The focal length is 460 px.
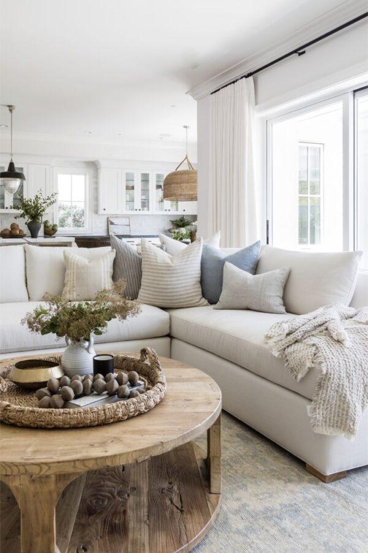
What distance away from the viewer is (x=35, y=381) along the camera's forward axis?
170 centimetres

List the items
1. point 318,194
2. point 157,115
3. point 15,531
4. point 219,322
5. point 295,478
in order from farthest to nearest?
1. point 157,115
2. point 318,194
3. point 219,322
4. point 295,478
5. point 15,531

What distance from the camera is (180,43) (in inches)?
166

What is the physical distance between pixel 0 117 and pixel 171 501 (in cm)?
662

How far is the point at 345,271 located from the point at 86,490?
5.92ft

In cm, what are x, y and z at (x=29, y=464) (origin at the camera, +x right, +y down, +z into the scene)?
(-39, 47, 115)

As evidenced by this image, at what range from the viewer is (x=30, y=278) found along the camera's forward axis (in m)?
3.49

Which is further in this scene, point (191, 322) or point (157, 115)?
point (157, 115)

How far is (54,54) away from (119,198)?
4.29 meters

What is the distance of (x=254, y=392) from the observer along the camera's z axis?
2.30 m

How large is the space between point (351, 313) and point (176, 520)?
1324mm

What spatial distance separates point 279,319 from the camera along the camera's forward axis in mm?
2701

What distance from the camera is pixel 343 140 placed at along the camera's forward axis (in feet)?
12.5

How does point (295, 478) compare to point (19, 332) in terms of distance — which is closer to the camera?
point (295, 478)

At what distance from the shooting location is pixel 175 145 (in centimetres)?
902

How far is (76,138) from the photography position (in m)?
8.29

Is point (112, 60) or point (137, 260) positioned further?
point (112, 60)

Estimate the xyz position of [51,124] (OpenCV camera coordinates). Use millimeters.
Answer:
(-2096, -2407, 7309)

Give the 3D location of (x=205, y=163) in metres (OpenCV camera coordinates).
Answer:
(0.25, -1.35, 5.52)

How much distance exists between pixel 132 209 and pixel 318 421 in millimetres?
7474

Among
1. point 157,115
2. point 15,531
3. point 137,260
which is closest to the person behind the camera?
point 15,531

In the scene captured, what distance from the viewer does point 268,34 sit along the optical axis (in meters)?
3.99

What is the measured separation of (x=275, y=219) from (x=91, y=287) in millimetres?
2268
